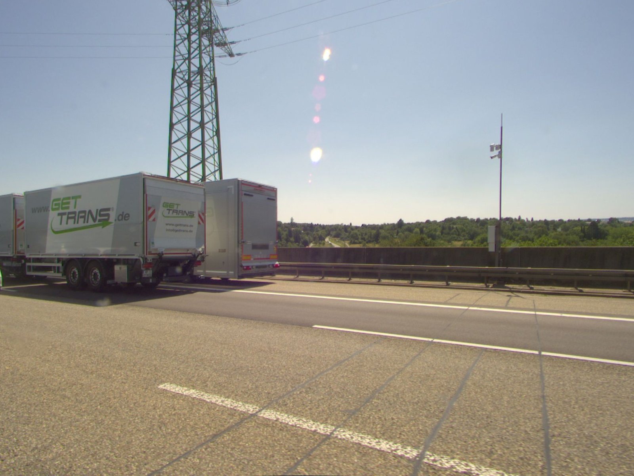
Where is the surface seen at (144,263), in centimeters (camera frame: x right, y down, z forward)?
(-562, 81, 1237)

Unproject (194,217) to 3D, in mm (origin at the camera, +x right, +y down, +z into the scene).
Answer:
(-4219, -674, 13177)

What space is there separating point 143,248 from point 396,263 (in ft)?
33.2

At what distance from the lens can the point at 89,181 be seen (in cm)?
1274

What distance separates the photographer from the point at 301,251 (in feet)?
62.5

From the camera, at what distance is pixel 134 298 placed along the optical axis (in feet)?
37.4

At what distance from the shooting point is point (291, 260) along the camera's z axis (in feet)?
63.4

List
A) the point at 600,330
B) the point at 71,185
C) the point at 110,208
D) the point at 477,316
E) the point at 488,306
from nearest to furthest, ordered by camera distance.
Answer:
the point at 600,330, the point at 477,316, the point at 488,306, the point at 110,208, the point at 71,185

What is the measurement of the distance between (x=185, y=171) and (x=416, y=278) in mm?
45122

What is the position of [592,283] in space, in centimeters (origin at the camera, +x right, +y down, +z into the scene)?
(922, 147, 1350)

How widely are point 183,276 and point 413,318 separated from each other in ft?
25.5

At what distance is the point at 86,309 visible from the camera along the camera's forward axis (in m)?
9.29

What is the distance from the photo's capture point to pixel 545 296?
41.1 feet

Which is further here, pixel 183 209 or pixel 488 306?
pixel 183 209

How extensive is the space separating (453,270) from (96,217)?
41.6 feet

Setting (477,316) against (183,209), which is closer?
(477,316)

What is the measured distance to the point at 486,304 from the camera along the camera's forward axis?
10.7 meters

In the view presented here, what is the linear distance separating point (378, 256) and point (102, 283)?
10839mm

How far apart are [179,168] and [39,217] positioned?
41599 millimetres

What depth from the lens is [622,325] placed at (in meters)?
7.86

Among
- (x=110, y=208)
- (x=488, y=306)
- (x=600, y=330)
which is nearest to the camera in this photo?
(x=600, y=330)

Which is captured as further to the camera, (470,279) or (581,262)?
(470,279)

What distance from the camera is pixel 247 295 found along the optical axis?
12.1 m
